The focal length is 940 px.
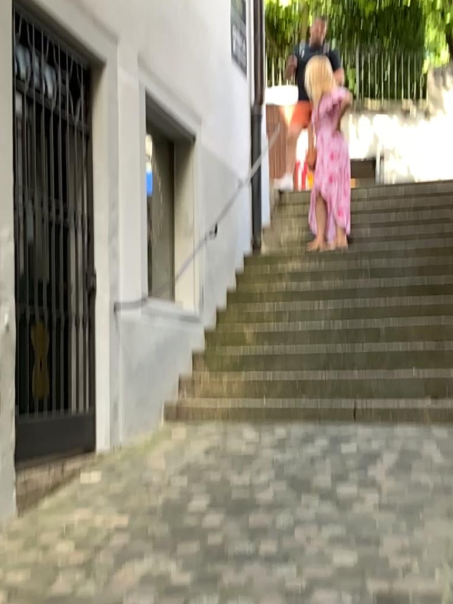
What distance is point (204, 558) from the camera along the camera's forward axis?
10.8ft

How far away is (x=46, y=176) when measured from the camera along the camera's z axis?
14.8 feet

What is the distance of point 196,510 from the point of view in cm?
392

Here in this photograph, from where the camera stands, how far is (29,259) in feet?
14.4

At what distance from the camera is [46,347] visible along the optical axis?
453 centimetres

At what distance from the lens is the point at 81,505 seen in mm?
4102

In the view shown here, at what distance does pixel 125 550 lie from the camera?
3.45 m
